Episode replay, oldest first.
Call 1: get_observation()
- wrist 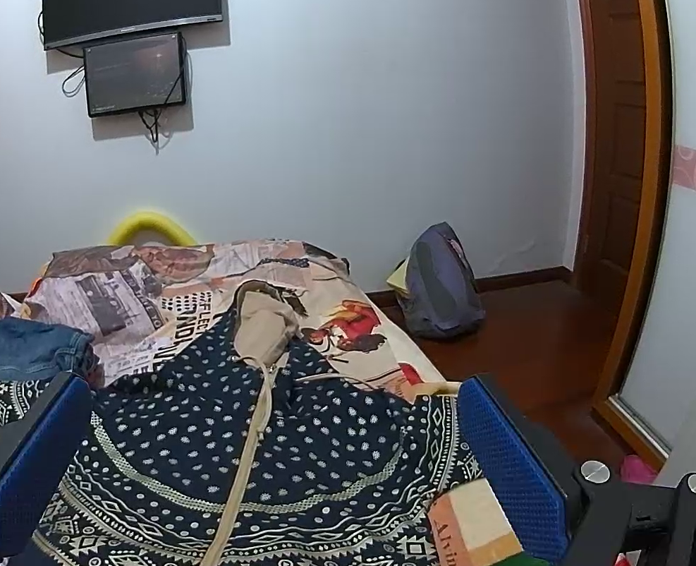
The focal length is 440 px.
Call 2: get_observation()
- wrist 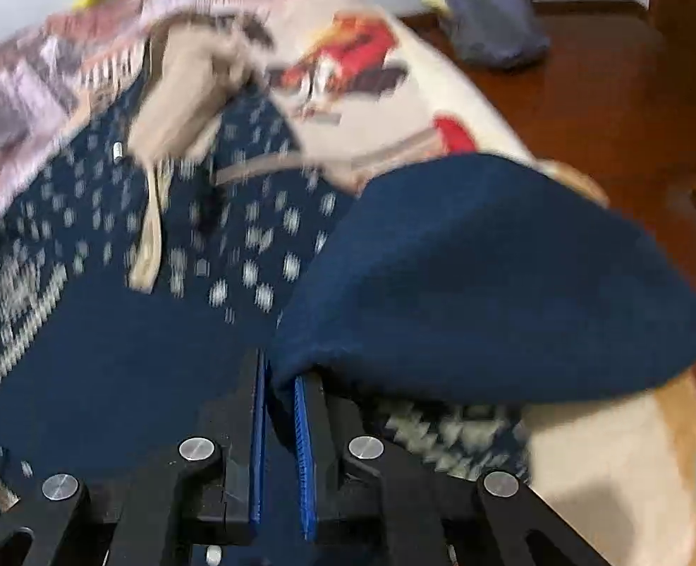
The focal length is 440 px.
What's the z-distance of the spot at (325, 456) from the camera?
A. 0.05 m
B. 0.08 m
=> B. 0.08 m
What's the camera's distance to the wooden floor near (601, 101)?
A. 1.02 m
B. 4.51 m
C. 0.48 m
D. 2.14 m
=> A. 1.02 m
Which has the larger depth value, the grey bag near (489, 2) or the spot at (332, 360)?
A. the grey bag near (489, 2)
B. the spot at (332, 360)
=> A. the grey bag near (489, 2)
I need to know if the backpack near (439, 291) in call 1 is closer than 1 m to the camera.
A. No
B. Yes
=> A. No
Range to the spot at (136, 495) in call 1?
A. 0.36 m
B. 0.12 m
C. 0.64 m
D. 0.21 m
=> A. 0.36 m
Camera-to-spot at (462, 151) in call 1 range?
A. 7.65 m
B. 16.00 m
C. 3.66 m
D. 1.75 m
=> D. 1.75 m
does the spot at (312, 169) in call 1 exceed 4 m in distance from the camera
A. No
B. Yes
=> A. No
